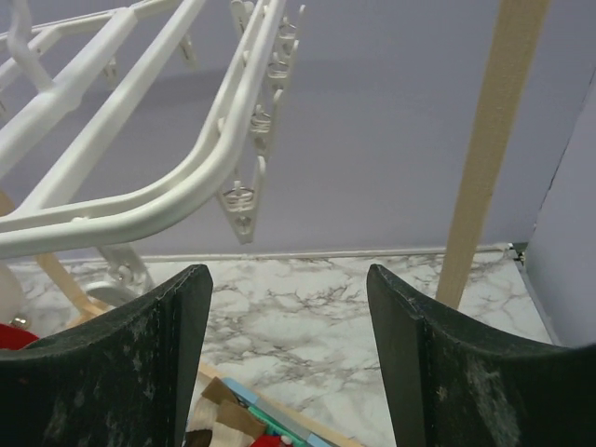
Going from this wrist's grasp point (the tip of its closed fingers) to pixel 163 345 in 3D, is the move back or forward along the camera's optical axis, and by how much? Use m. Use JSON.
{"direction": "back", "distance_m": 0.051}

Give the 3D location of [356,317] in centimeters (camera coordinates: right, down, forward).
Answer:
(9.5, 15.7, 62.9)

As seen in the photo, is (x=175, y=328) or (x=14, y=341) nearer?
(x=175, y=328)

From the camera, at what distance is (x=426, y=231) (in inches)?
27.70

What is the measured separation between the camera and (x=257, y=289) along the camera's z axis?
700 millimetres

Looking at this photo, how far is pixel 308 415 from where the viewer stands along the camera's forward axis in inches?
20.30

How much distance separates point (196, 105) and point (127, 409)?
1.760 feet

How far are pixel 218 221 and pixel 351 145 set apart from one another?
0.30 meters

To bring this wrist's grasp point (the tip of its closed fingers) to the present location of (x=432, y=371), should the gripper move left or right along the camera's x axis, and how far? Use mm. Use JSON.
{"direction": "right", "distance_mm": 33}

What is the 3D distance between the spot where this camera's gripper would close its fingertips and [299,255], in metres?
0.60

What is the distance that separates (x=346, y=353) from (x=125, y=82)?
0.49 m

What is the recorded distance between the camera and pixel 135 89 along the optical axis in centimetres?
24.0

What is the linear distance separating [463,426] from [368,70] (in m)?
0.51

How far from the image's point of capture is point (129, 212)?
0.464 ft

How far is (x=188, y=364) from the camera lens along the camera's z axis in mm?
119

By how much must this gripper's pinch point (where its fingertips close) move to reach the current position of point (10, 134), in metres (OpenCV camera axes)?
(-0.196, -0.083, 0.102)

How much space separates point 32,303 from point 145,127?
46.5cm

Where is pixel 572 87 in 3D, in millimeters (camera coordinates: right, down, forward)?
(379, -194, 503)

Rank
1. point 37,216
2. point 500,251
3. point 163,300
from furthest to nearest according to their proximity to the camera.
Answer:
1. point 500,251
2. point 37,216
3. point 163,300

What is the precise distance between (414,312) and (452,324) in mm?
10

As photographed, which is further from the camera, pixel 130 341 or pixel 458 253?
pixel 458 253

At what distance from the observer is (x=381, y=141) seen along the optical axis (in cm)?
57.6

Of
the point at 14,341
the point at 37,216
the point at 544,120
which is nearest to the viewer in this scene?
the point at 37,216

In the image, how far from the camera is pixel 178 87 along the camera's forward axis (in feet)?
1.75

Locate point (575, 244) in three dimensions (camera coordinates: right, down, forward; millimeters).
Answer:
(424, 28, 557)

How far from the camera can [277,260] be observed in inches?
29.50

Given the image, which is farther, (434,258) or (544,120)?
(434,258)
